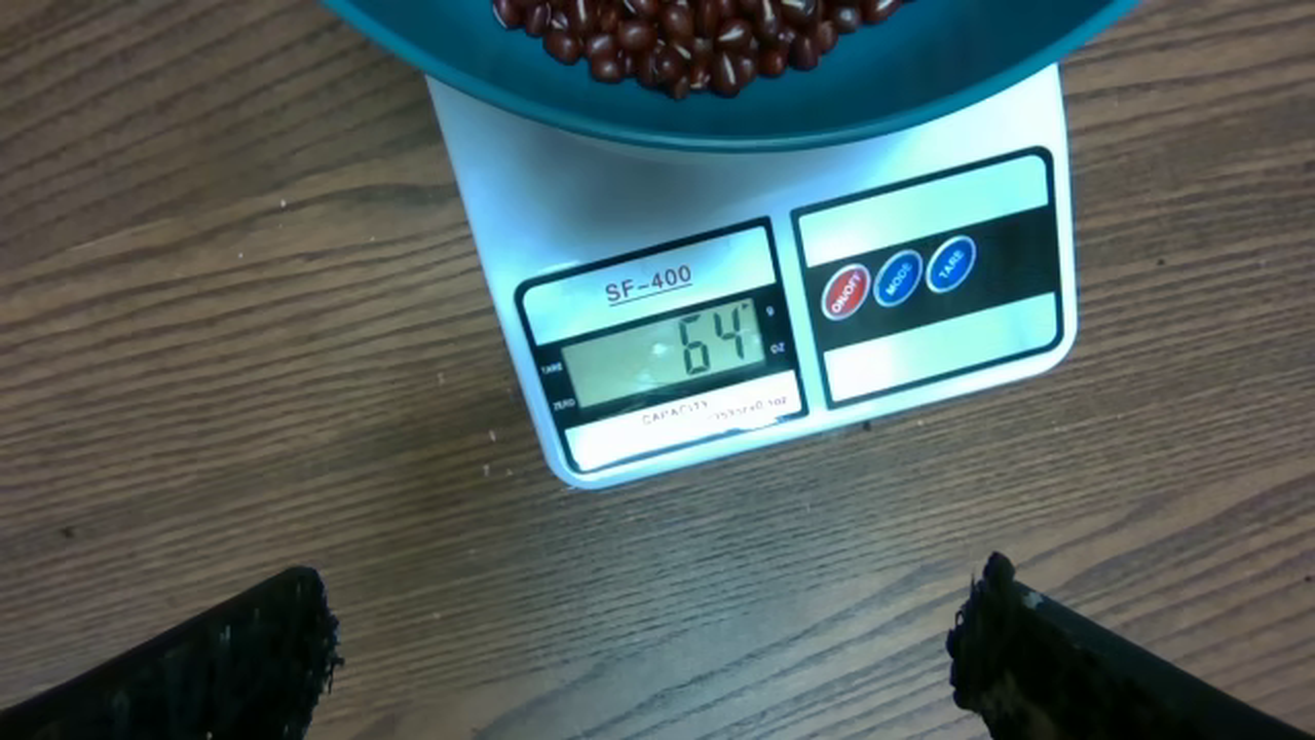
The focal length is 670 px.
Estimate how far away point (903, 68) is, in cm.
11.8
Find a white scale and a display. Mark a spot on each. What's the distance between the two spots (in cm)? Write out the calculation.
White scale: at (750, 299), depth ~ 17.6 cm
Display: at (705, 342), depth ~ 17.9 cm
Offset across the image ~ 1.6 cm
Depth offset = 17.9 - 17.6 = 0.3 cm
Straight-line distance = sqrt(offset across the image**2 + depth offset**2) = sqrt(1.6**2 + 0.3**2) = 1.6 cm
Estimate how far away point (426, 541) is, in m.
0.206
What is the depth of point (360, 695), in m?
0.214
